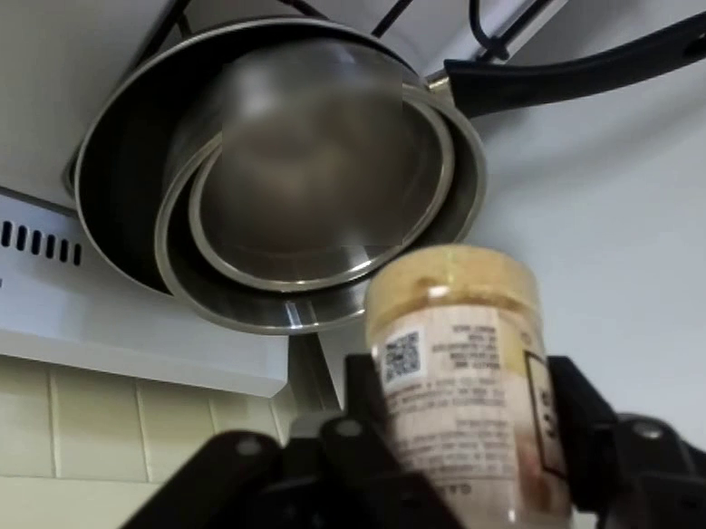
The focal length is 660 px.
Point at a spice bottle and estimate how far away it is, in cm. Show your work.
Location: (453, 302)
Endpoints: (388, 411), (550, 386)
Size in pixels = sqrt((550 - 388)**2 + (411 - 386)**2) = 164 px
True size ~ 3.6 cm
Depth = focal length * true size / size in pixels = 660 * 3.6 / 164 = 14.5 cm
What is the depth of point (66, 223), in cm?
53.3
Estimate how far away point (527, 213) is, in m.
0.613
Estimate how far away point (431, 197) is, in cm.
45.2
